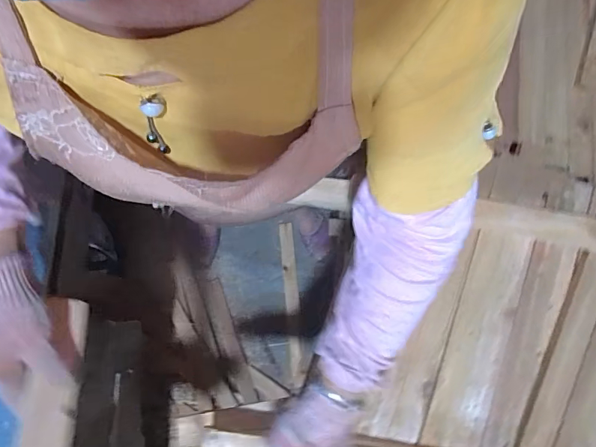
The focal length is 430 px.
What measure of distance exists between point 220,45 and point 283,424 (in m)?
0.367

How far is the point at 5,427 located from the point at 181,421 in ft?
0.740

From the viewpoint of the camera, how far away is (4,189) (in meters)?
0.419

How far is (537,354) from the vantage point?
0.643m

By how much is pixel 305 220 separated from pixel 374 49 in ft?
3.641

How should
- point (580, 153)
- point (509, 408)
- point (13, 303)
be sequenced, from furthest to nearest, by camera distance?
point (580, 153), point (509, 408), point (13, 303)

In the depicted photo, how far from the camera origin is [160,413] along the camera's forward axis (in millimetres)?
1214

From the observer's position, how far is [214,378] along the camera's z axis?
1248 millimetres

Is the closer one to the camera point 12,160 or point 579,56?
point 12,160

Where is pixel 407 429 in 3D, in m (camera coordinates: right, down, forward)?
(0.153, 0.289, 0.616)

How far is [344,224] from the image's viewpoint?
1129mm

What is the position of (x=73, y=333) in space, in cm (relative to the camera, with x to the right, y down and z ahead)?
(-24.2, 11.8, 45.3)

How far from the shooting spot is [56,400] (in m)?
0.428

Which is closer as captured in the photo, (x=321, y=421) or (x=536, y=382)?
(x=321, y=421)

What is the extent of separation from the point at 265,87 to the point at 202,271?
44.73 inches

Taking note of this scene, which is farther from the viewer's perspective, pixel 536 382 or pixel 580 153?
pixel 580 153

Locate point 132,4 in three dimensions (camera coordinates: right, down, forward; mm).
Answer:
(-83, -109, 212)

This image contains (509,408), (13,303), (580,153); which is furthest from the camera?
(580,153)

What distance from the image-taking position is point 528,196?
2.225 ft

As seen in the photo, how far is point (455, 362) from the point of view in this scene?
636mm

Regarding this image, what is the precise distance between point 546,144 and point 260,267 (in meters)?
0.845

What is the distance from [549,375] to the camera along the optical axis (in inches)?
25.10

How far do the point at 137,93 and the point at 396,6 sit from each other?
0.509ft
